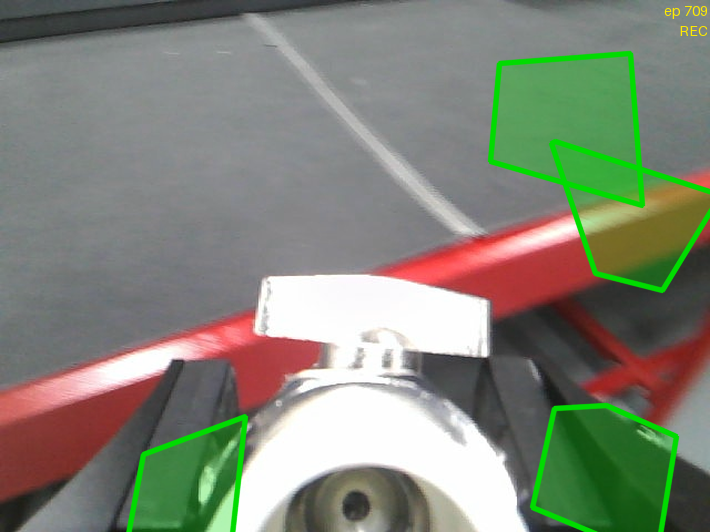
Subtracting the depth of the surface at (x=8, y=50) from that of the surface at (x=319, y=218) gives -471 mm.
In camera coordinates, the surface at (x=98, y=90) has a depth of 900 mm.
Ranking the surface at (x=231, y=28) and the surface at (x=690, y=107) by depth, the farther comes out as the surface at (x=231, y=28).
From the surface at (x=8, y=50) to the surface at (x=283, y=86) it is 566 mm.
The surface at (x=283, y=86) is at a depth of 925 mm.
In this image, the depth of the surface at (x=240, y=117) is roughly 827 mm.
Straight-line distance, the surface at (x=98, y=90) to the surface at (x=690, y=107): 896 mm.
